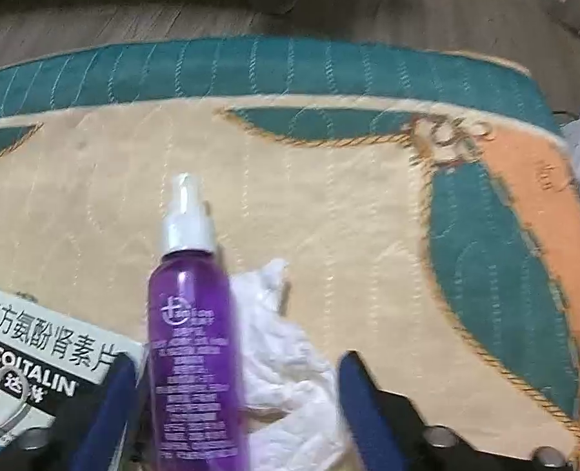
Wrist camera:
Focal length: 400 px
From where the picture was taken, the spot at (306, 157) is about 18.1 cm away.
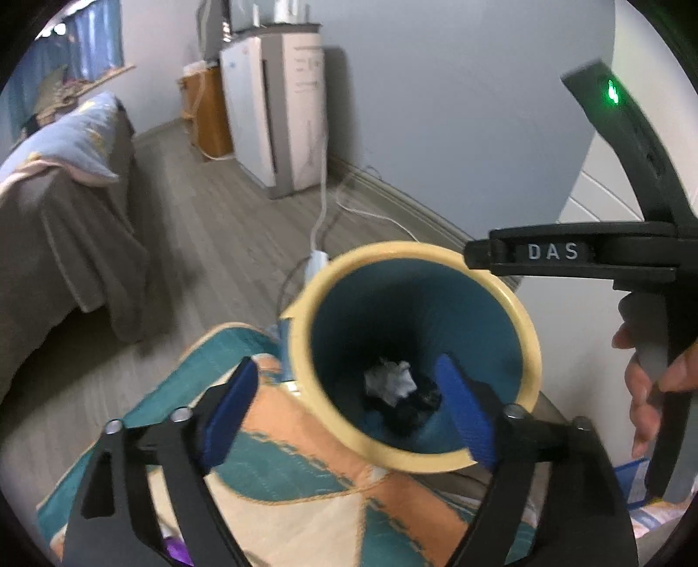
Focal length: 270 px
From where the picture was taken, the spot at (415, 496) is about 17.0 cm away.
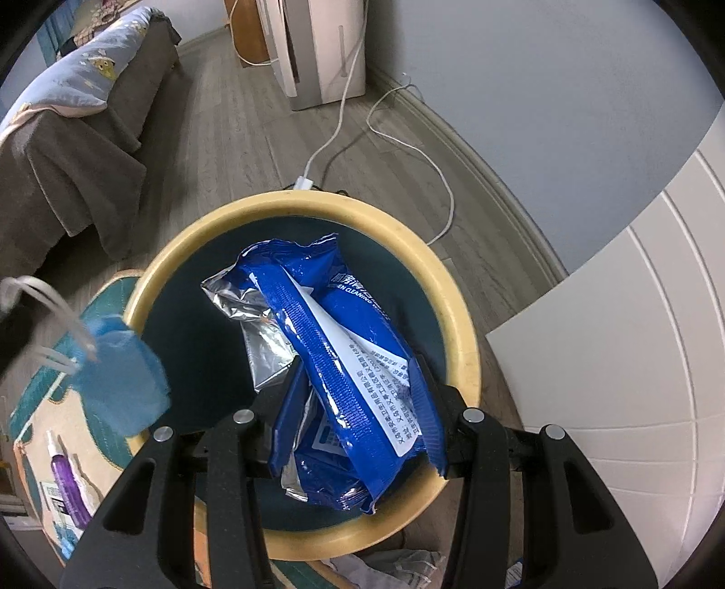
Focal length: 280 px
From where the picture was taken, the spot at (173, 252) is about 18.6 cm away.
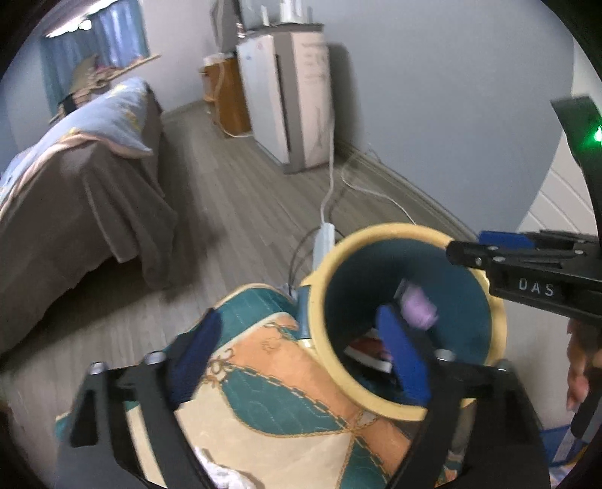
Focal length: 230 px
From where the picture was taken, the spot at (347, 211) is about 74.0 cm away.
